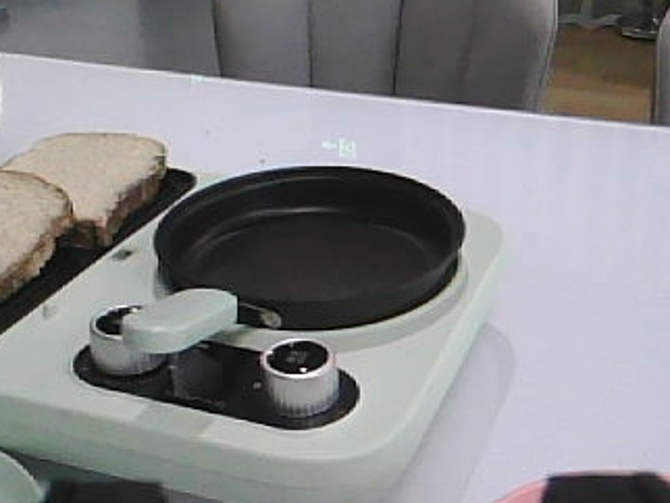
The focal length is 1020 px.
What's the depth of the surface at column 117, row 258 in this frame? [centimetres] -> Roughly 55.5 centimetres.
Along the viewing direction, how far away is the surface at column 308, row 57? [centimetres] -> It's roughly 147.0 centimetres from the lens.
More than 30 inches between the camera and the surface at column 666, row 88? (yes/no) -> yes
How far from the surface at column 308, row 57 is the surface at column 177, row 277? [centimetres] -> My estimate is 100.5 centimetres.
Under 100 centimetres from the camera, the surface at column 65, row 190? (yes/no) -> yes
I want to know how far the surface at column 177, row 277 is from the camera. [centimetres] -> About 50.9 centimetres from the camera.
